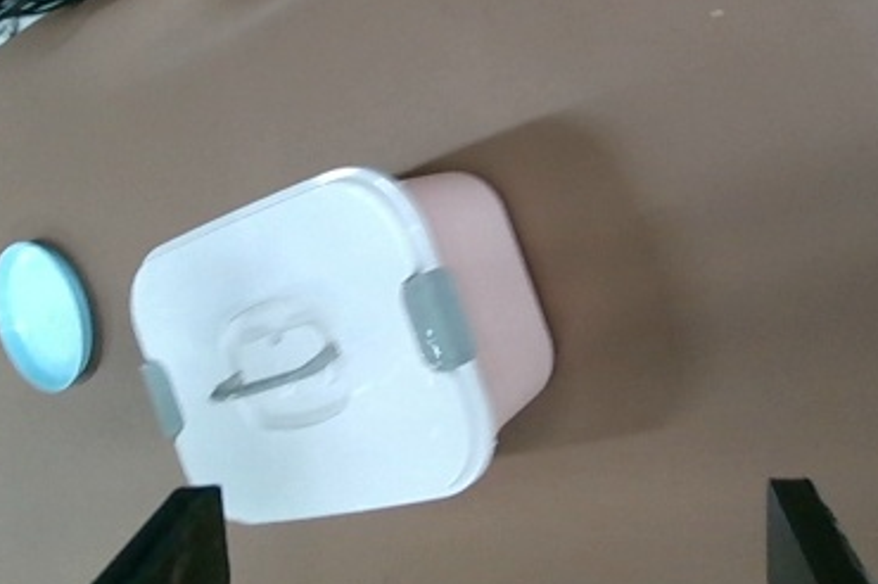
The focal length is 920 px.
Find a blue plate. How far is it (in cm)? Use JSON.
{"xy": [43, 321], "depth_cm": 111.2}
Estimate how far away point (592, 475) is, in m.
0.743
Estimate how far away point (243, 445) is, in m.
0.724
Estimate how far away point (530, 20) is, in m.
0.705
